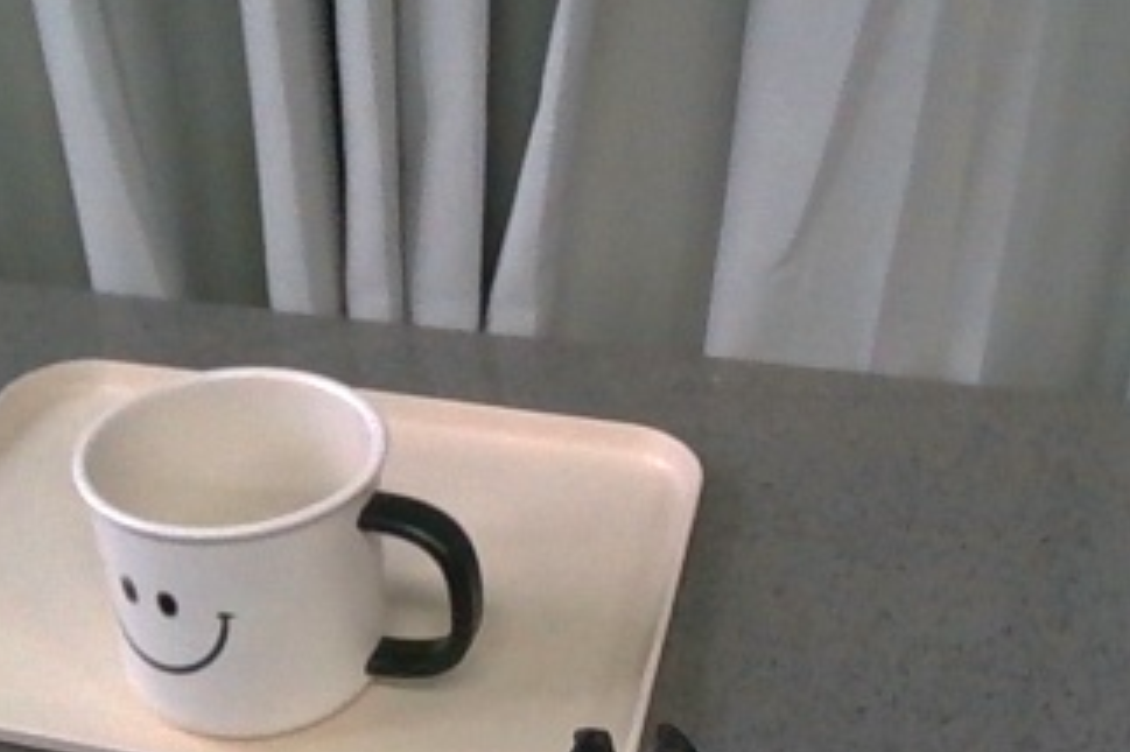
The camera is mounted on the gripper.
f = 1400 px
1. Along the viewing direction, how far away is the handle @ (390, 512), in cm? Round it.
41 centimetres
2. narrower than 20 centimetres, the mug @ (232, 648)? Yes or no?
yes
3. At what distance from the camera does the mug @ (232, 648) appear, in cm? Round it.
41 centimetres
